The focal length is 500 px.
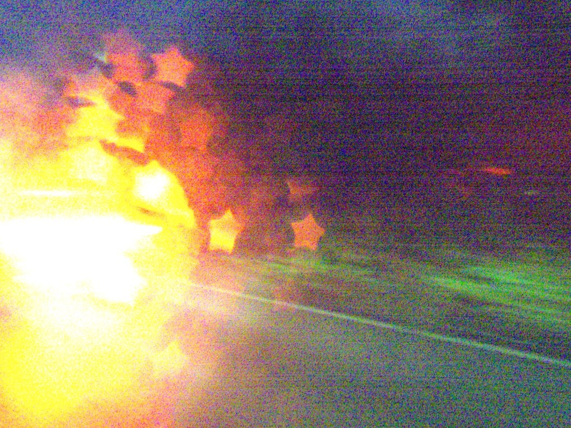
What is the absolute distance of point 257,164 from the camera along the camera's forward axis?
639 inches

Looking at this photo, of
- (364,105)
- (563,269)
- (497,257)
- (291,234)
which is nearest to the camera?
(563,269)

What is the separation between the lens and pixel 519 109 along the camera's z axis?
10008 mm

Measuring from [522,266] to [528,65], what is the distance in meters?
4.14

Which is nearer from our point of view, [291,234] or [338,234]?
[338,234]

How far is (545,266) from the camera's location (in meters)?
7.81

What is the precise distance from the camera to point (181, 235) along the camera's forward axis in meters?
6.09

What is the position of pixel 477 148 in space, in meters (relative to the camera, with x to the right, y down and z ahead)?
(4.16, -1.37, 10.45)

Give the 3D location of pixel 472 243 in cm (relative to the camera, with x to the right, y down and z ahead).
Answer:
(346, 54, 908)

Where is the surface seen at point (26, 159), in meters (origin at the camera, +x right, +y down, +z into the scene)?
(-26.09, -5.44, 52.75)

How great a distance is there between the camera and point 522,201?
943 cm

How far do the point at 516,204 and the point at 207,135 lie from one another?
11015mm

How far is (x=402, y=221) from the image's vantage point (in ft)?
34.2

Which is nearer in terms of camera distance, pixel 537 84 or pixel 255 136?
pixel 537 84

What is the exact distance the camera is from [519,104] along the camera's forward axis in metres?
10.0

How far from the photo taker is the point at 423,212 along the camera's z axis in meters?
10.3

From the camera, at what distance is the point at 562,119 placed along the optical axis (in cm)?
923

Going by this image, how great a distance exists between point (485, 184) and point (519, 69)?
8.03ft

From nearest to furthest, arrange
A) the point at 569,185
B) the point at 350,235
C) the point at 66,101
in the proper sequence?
the point at 569,185
the point at 350,235
the point at 66,101

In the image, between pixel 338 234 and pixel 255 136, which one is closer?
pixel 338 234

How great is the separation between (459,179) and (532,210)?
2.19 m

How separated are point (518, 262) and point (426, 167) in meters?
4.20

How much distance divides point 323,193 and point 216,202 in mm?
4867
